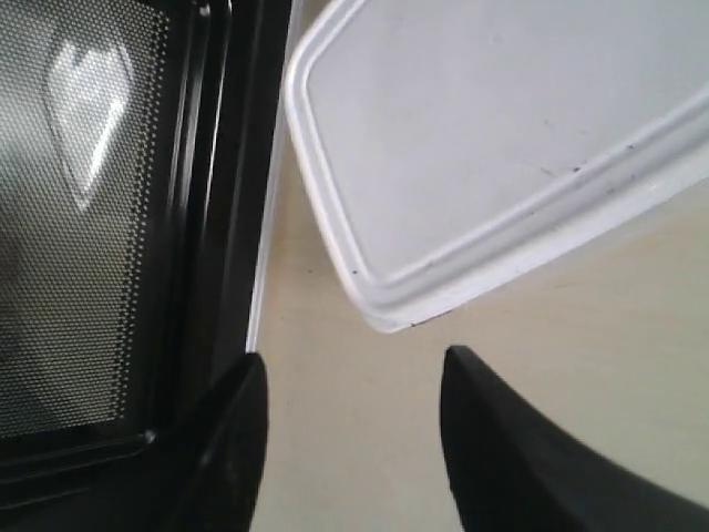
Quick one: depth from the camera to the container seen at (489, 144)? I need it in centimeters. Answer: 17.6
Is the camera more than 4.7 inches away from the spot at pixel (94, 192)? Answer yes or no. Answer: yes
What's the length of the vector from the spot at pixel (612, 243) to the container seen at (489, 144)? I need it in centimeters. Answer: 6.9
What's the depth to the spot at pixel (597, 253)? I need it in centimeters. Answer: 20.9
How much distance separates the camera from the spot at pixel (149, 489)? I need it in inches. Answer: 2.7
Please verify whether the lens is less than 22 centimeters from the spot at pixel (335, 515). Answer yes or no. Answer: no
